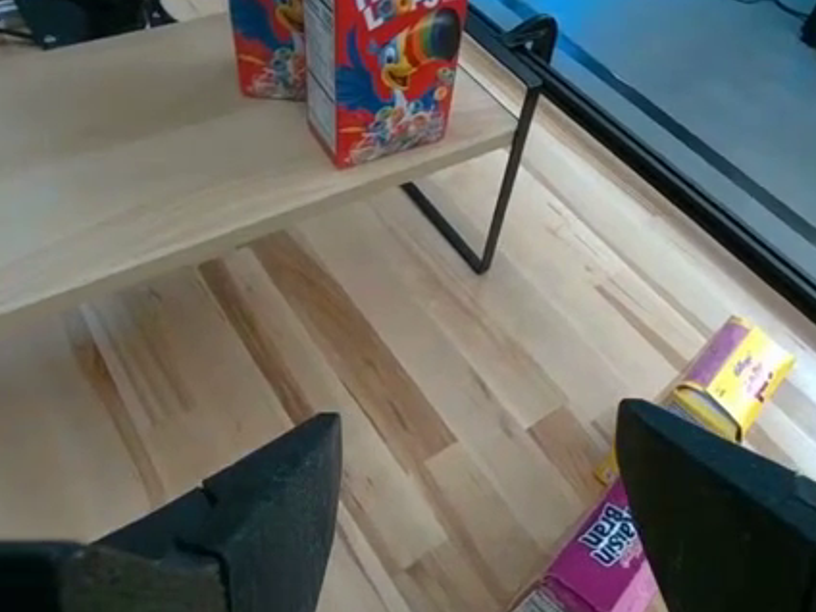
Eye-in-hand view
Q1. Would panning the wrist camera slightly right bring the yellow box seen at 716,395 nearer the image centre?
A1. yes

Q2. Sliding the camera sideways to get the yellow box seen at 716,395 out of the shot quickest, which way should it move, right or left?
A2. left

